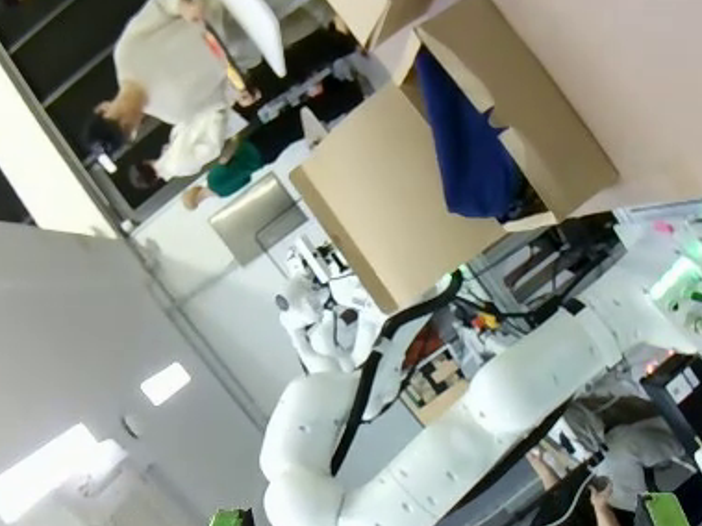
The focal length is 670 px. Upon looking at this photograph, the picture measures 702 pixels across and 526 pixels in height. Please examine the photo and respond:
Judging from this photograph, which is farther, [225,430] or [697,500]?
[225,430]

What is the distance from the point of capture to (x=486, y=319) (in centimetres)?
265.0

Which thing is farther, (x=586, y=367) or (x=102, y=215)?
(x=102, y=215)

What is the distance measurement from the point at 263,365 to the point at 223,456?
60.60 inches

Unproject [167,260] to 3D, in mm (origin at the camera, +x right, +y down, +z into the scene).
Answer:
(-1562, -46, 5623)

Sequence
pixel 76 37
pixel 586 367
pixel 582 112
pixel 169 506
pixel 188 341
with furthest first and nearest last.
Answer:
pixel 76 37 > pixel 188 341 > pixel 169 506 > pixel 586 367 > pixel 582 112

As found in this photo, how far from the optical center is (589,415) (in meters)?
2.701

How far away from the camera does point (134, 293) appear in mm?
4827

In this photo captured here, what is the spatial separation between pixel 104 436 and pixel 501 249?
6.746 feet

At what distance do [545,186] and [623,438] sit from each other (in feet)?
7.816

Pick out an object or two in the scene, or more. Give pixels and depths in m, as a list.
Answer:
- box [547, 112]: 0.644 m

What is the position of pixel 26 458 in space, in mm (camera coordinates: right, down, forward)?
(-1302, 734, 2392)

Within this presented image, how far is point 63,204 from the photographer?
538.4cm

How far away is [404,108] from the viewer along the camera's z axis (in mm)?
845

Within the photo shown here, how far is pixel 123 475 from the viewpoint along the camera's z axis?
9.577 feet

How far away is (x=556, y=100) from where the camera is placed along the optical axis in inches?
25.37

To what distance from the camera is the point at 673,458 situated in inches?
106.40

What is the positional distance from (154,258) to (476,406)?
506.8 centimetres
